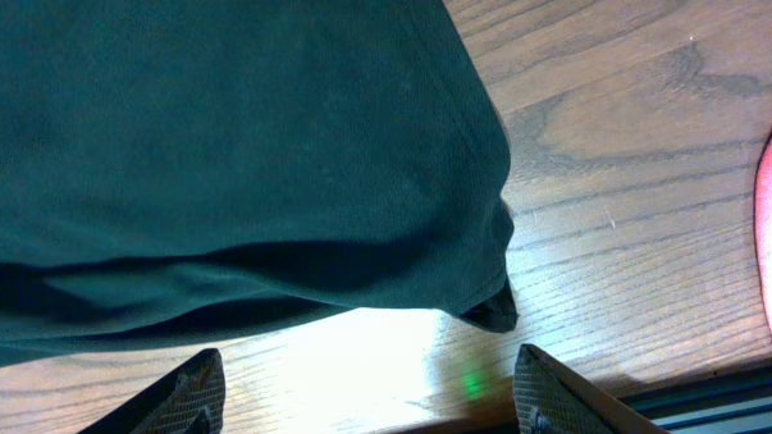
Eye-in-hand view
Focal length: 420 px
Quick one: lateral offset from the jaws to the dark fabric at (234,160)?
63 mm left
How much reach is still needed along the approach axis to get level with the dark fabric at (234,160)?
120 mm
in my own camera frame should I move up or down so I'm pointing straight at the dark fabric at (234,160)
Up
